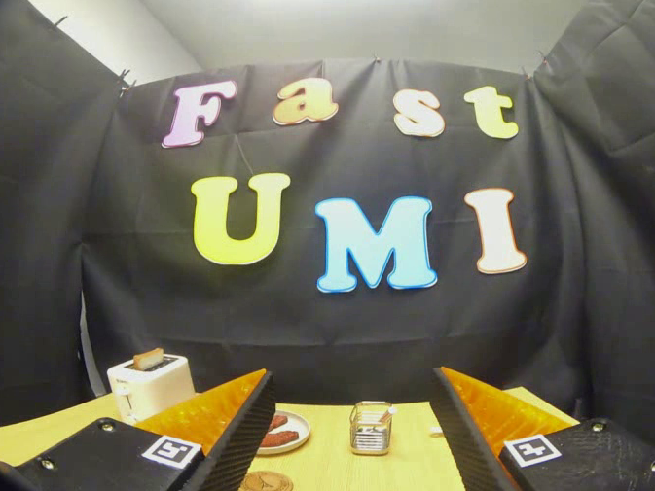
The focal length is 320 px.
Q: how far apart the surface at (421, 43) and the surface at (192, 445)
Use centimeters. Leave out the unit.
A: 224.9
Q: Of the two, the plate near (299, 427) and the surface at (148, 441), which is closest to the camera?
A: surface at (148, 441)
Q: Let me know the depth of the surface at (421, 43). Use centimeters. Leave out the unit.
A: 157.4
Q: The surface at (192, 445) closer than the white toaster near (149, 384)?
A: yes
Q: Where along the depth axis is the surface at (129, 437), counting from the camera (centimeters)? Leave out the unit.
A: 6.5
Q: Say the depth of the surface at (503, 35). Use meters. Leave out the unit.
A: 1.327
